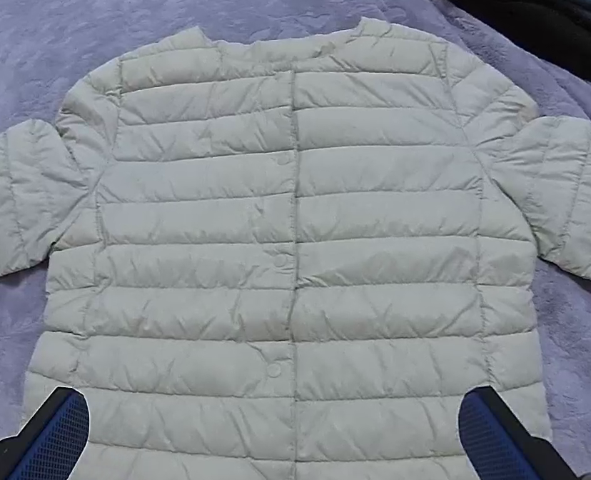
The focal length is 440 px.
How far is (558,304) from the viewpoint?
31.4 cm

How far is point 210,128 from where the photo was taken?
386 millimetres

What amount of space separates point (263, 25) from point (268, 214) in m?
0.251

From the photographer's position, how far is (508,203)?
334mm

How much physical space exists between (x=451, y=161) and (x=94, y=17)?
0.504 meters

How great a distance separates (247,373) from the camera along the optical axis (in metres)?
0.293

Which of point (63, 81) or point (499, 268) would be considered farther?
point (63, 81)

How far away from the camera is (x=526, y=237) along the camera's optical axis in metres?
0.319

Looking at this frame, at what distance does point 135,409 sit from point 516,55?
1.669ft

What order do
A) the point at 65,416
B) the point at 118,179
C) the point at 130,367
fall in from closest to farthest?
1. the point at 65,416
2. the point at 130,367
3. the point at 118,179

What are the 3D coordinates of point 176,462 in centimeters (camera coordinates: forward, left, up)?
(26.6, 8.0, -15.2)

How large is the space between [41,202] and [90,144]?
7.3cm

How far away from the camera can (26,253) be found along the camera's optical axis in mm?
353

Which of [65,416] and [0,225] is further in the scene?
[0,225]

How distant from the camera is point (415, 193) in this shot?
13.47 inches

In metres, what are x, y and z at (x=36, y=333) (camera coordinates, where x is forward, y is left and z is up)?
(0.336, 0.230, -0.081)

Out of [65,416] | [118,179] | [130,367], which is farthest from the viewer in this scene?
[118,179]

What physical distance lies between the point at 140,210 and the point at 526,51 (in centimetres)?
45.2

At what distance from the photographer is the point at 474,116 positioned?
1.216 ft

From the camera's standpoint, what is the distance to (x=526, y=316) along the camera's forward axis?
0.297 m

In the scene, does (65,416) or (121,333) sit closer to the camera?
(65,416)

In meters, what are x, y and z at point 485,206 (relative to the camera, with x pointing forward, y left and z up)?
(0.332, -0.153, 0.029)

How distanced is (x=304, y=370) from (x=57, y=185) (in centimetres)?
28.0
